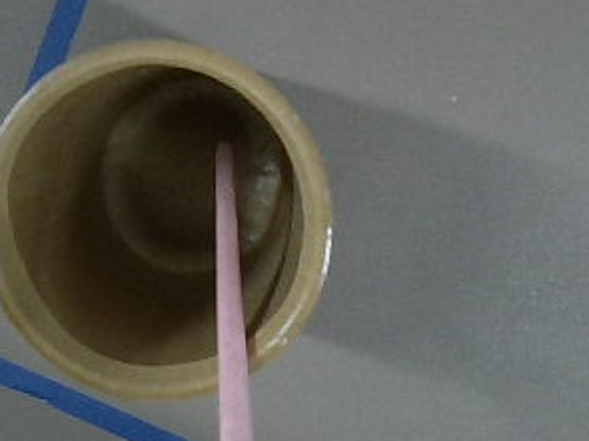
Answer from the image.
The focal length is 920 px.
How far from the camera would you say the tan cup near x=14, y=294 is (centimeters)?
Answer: roughly 21.3 centimeters
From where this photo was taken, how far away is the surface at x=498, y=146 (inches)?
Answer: roughly 13.1 inches
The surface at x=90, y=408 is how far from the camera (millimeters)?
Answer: roughly 341 millimeters
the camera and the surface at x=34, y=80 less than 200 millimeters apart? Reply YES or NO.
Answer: NO
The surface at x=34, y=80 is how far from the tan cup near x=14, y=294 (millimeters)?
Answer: roughly 134 millimeters
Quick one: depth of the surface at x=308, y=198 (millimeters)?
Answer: roughly 206 millimeters
